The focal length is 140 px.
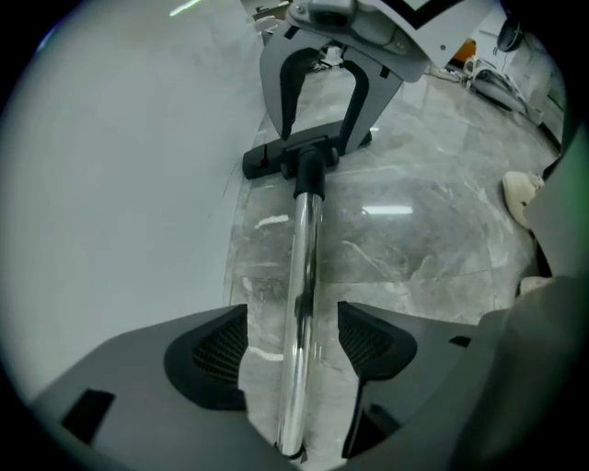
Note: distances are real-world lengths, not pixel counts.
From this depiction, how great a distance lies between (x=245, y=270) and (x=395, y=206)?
9.74 inches

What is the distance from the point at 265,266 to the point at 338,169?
19.9 cm

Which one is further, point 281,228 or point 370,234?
point 281,228

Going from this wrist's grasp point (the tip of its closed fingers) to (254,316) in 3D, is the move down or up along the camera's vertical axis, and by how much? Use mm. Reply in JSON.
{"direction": "down", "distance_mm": 67}

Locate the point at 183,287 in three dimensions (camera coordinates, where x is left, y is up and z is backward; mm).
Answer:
(145, -68, -148)

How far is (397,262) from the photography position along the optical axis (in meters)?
0.149

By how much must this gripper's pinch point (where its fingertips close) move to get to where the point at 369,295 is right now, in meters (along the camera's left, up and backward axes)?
(-0.083, -0.019, -0.039)

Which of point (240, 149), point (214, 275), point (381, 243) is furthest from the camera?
point (240, 149)

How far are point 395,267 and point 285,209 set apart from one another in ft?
0.587

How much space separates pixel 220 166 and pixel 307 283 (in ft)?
0.793

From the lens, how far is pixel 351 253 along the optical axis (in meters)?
0.171

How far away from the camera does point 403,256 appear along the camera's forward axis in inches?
5.84

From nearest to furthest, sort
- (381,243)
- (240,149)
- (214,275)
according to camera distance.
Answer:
(381,243) < (214,275) < (240,149)

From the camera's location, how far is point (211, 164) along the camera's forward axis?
0.198 meters

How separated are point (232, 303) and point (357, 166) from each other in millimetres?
307

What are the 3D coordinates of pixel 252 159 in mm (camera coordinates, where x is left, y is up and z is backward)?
(81, 149, -244)

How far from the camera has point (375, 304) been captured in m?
0.144

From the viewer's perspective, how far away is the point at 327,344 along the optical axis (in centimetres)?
14.4

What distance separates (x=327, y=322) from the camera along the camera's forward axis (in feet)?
0.503

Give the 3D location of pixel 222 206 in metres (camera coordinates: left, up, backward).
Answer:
(0.128, 0.052, -0.228)

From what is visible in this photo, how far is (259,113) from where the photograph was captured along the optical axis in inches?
13.64

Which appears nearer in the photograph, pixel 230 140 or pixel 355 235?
pixel 355 235

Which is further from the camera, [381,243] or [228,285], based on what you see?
[228,285]

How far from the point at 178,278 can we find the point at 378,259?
10.04 inches

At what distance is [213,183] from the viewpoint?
0.205 m

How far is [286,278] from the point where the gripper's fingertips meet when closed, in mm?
81

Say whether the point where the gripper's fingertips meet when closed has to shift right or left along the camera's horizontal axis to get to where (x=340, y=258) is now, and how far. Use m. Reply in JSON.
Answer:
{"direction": "right", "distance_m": 0.051}
